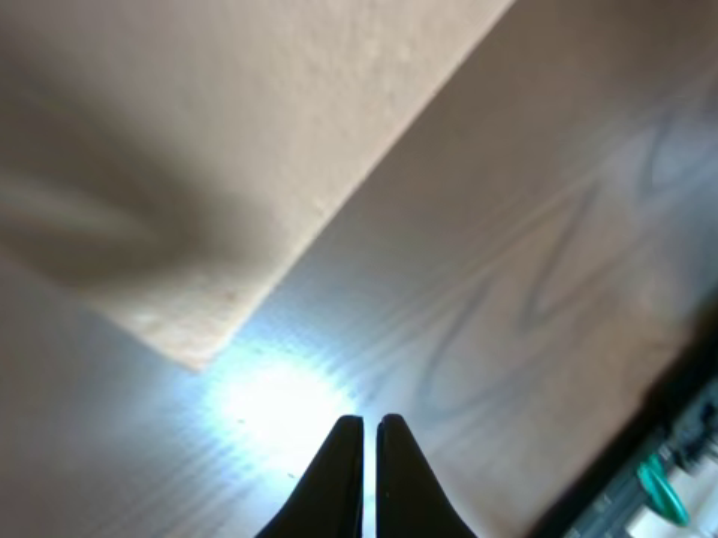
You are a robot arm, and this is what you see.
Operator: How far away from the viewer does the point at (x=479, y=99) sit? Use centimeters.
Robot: 27.7 cm
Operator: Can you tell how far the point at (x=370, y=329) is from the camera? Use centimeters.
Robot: 27.3 cm
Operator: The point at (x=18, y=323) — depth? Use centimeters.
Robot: 20.0 cm
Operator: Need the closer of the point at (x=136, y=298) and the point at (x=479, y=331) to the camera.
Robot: The point at (x=136, y=298)
